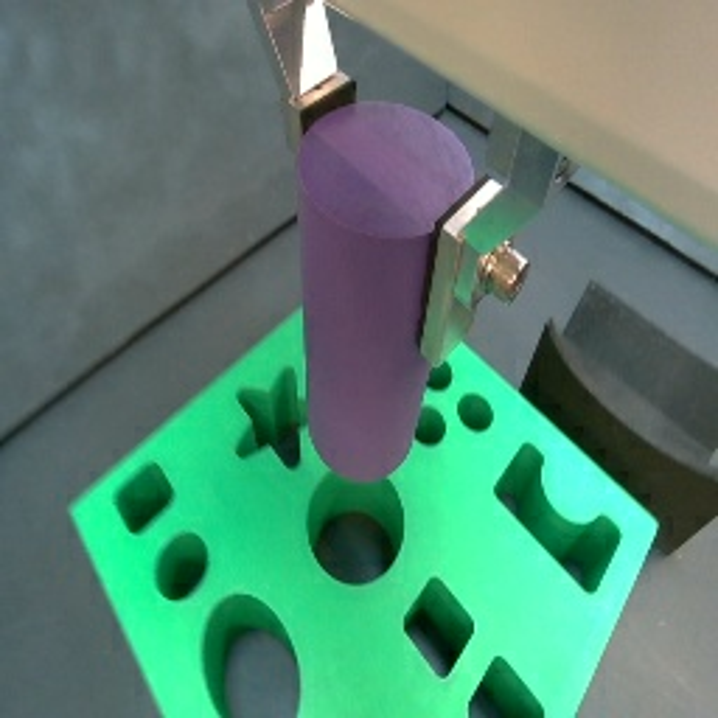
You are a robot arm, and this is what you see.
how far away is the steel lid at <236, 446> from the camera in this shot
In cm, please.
No steel lid in view.

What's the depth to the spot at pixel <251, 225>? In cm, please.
41.1cm.

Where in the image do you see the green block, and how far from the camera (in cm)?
<197, 492>, 24.4cm

